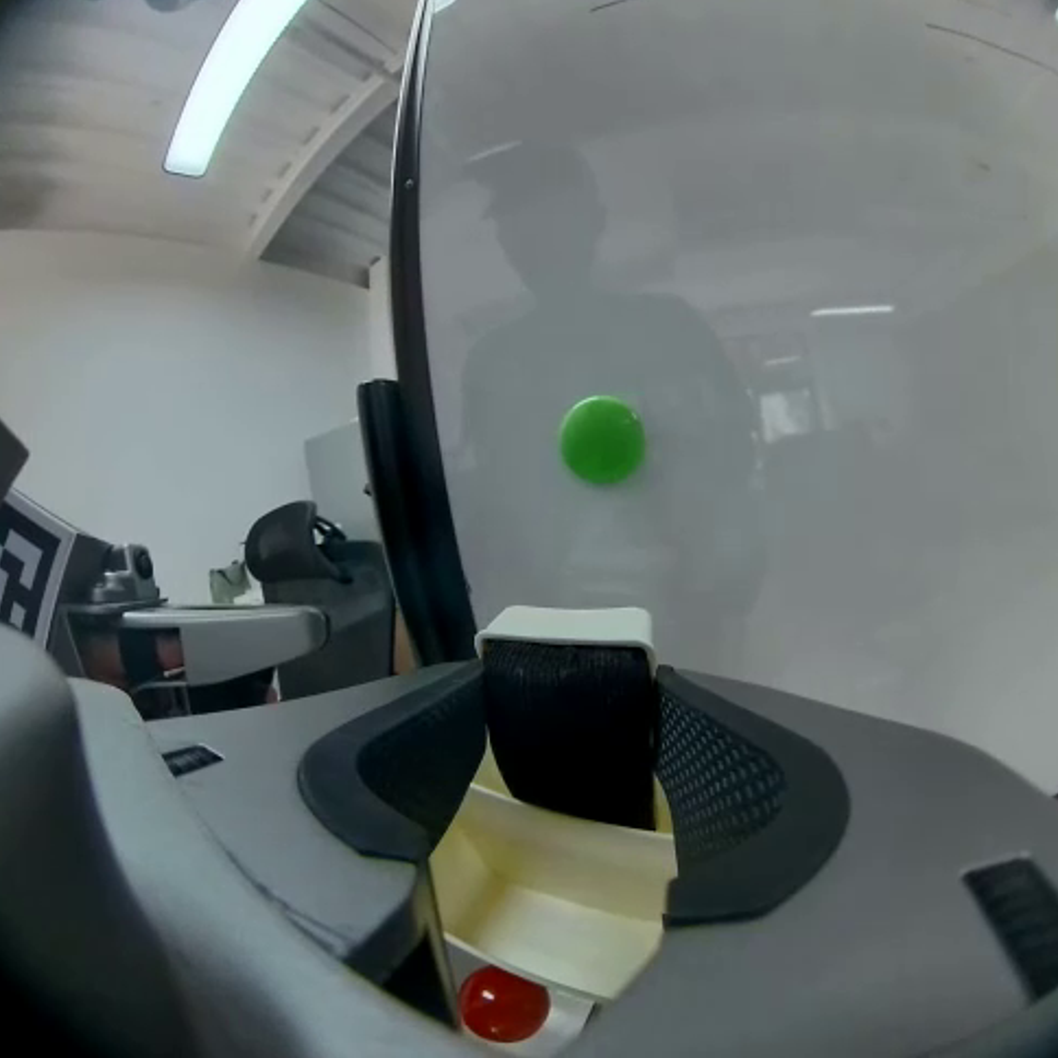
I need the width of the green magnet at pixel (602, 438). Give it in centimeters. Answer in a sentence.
The green magnet at pixel (602, 438) is approximately 3.3 cm in width.

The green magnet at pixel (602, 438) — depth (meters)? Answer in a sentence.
The distance between the lens and the green magnet at pixel (602, 438) is 0.125 m.

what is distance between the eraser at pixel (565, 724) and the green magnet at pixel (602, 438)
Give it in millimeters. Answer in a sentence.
The distance from the eraser at pixel (565, 724) to the green magnet at pixel (602, 438) is 97 mm.

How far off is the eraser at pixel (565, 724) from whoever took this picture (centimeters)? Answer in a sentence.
In this image, the depth of the eraser at pixel (565, 724) is roughly 8.1 cm.

